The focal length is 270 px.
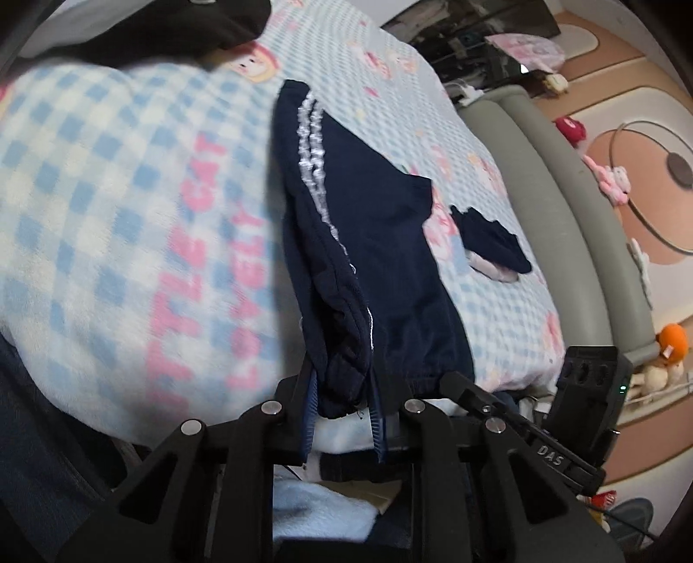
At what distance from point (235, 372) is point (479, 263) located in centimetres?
43.7

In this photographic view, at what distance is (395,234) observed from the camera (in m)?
0.231

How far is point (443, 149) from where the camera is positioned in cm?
62.8

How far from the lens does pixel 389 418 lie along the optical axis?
7.6 cm

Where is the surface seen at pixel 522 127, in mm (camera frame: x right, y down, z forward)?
(948, -836, 955)

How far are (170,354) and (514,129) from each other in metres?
1.548

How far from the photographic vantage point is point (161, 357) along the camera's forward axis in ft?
0.312

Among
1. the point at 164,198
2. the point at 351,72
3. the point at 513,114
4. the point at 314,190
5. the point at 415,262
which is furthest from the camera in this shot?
the point at 513,114

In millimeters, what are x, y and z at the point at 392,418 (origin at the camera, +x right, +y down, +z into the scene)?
(16, 41, 76)

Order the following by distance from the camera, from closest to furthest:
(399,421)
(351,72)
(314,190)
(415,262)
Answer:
(399,421) < (314,190) < (415,262) < (351,72)

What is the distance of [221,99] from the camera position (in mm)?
159

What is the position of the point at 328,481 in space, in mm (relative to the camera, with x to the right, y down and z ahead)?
(-23, 369, 410)

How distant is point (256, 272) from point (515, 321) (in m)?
0.479

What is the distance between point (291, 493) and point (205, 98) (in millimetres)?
393

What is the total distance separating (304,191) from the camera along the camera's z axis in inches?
6.21

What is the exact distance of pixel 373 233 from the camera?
21.0 cm

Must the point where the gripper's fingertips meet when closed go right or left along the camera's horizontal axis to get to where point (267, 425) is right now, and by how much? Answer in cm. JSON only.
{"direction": "left", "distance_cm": 2.1}

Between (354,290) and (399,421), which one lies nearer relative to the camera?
(399,421)

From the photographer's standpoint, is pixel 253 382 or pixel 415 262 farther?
pixel 415 262

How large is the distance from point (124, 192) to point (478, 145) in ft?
3.538

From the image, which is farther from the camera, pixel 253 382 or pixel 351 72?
pixel 351 72

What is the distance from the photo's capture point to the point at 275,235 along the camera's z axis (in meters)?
0.160

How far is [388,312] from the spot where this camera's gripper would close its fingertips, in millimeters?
69

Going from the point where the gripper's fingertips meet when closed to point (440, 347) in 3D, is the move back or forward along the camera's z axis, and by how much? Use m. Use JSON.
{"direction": "forward", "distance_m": 0.062}

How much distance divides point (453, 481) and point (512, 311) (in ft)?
1.639

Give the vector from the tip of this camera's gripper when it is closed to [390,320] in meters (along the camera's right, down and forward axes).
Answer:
(0.036, -0.012, 0.055)

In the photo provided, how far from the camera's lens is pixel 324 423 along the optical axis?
0.544ft
